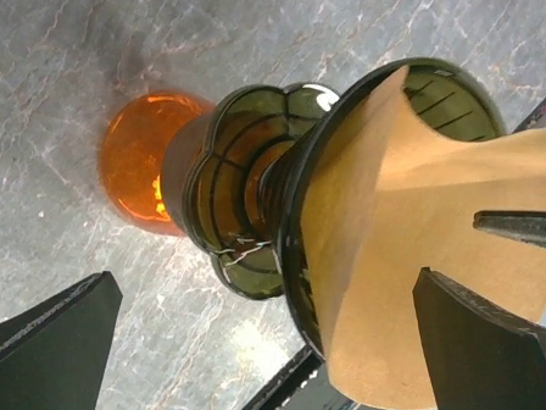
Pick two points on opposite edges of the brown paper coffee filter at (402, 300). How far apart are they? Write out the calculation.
Actual size ≈ 8.2 cm
Edge pixels: (359, 402), (471, 143)
Size in the image = √((471 - 359)² + (402 - 143)²) = 282 px
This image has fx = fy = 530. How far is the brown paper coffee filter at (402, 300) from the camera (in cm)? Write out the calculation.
Depth = focal length × actual size / size in the image = 530 × 8.2 / 282 = 15.4 cm
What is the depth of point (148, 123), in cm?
31.6
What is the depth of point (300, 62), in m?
0.381
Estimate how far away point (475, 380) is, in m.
0.107
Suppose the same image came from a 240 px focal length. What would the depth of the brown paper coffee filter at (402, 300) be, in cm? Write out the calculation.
Depth = focal length × actual size / size in the image = 240 × 8.2 / 282 = 7.0 cm
